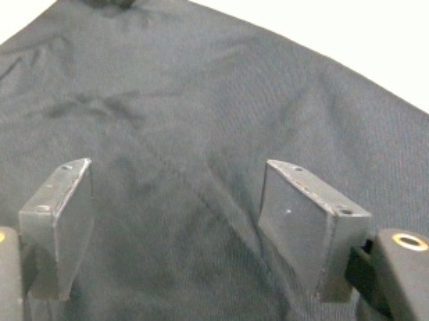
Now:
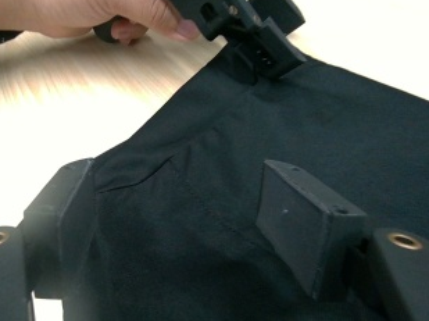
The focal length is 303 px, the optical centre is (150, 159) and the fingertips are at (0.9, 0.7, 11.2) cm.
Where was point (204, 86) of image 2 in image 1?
[60, 8]
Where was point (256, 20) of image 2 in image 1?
out of view
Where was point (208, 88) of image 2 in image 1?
[64, 10]
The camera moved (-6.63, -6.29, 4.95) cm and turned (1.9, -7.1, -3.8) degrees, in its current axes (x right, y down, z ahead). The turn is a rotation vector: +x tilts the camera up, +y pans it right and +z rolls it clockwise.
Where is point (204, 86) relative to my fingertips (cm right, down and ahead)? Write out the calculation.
Same point in image 1: (60, 8)
Lens distortion: small
Corrected for the turn = (60, 8) rotated by (-1.9, 7.1, 3.8) degrees = (110, 20)
Parallax in x = 110 − 204 = -94 px
Pixels from centre = 110 − 150 = -40 px
Depth = (focal length × move right − pixels from centre × move ahead) / parallax = (303 × (-6.63) − (-40) × 4.95) / (-94) = (-2008.89 − (-198)) / (-94) = -1810.89 / (-94) = 19.3 cm
Right of the camera = (x − centre x) × depth / focal length = (204 − 150) × 19.3 / 303 = 3.4 cm
Down from the camera = (y − centre y) × depth / focal length = (86 − 159) × 19.3 / 303 = -4.6 cm
From the fingertips = (right, down, depth) − fingertips = (3.4, -4.6, 19.3) − (0.9, 0.7, 11.2) = (2.5, -5.3, 8.1) cm
If I closed now, would that point be between the fingertips? no
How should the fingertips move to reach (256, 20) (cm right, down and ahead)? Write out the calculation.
Same point in image 1: out of view, so can't triangulate
Estimated depth ≈ 17.0 cm
Right of the camera = (x − centre x) × depth / focal length = (256 − 150) × 17.0 / 303 = 5.9 cm
Down from the camera = (y − centre y) × depth / focal length = (20 − 159) × 17.0 / 303 = -7.8 cm
From the fingertips = (right, down, depth) − fingertips = (5.9, -7.8, 17.0) − (0.9, 0.7, 11.2) = (5.0, -8.5, 5.8) cm
If I closed now, would that point be between the fingertips? no
